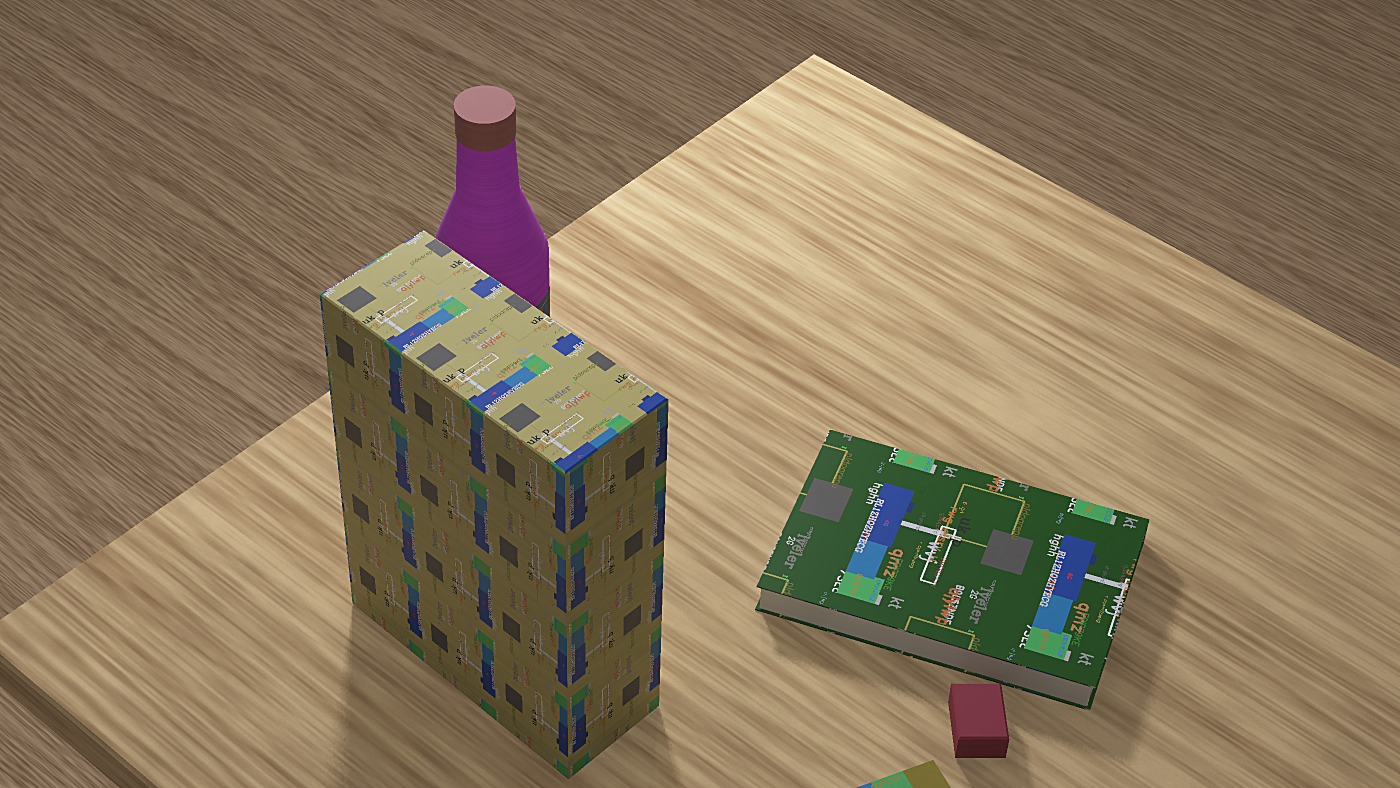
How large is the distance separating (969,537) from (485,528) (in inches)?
11.56

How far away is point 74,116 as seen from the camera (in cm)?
278.3

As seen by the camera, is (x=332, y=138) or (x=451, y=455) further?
(x=332, y=138)

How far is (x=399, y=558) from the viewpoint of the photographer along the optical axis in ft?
3.892

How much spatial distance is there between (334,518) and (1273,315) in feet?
1.844

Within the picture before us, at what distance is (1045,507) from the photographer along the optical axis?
4.240 ft

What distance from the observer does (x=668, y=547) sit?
4.230 feet

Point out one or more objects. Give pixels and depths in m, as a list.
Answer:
- box (500, 497): 1.080 m

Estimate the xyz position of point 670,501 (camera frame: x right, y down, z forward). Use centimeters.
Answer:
(-1.6, 5.8, 131.3)

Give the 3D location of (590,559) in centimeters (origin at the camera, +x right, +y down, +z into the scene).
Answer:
(-4.9, 7.4, 108.3)

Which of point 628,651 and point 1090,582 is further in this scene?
point 1090,582

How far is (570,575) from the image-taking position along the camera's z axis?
107.7 centimetres

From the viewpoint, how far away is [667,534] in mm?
1296

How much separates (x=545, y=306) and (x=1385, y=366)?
0.499m

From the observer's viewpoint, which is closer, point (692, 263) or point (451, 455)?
point (451, 455)

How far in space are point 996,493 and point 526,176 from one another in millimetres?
1506

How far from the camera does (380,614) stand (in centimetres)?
123.6

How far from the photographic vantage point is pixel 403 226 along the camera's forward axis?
2665mm
